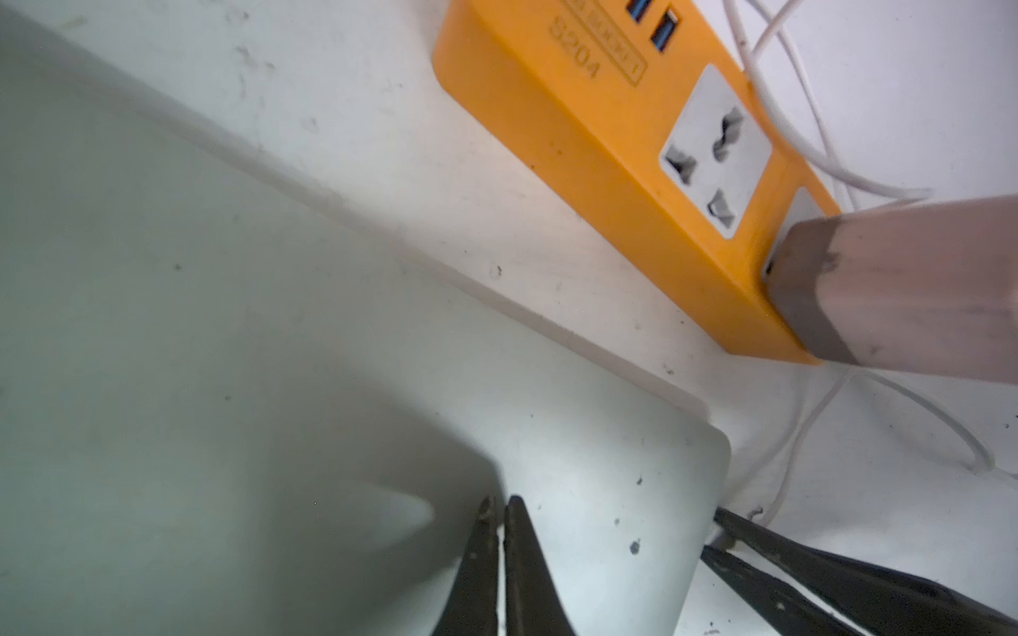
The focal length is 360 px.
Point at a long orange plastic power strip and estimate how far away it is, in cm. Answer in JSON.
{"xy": [594, 148], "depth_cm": 9.1}
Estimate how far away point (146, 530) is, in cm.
7.5
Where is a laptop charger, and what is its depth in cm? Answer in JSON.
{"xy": [909, 285], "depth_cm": 8.4}
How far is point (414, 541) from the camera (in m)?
0.096
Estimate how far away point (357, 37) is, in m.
0.092
